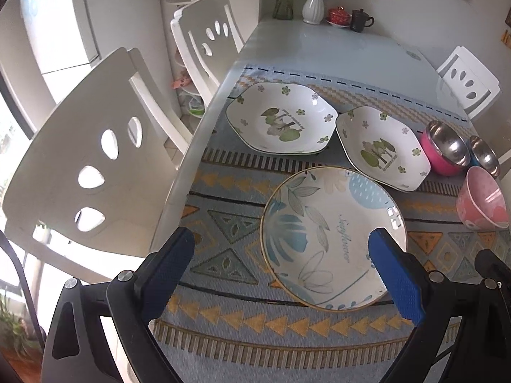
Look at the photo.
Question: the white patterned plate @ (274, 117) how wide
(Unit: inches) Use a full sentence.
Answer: The white patterned plate @ (274, 117) is approximately 7.4 inches in width.

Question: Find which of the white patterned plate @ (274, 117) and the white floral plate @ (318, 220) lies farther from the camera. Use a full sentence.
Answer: Of the white patterned plate @ (274, 117) and the white floral plate @ (318, 220), the one with the larger depth is the white patterned plate.

